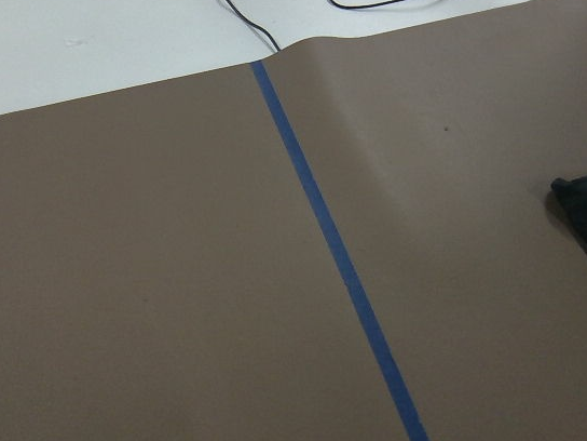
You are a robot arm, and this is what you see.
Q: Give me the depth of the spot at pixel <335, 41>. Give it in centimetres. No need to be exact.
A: Close to 43 centimetres.
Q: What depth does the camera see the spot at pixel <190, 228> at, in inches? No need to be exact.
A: About 13 inches.
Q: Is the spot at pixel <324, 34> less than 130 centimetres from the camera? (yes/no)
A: Yes.
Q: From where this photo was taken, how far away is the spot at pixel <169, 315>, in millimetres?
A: 310 millimetres.
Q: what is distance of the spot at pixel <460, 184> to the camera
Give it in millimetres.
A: Its depth is about 363 millimetres.
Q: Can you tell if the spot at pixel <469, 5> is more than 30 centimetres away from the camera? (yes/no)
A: Yes.
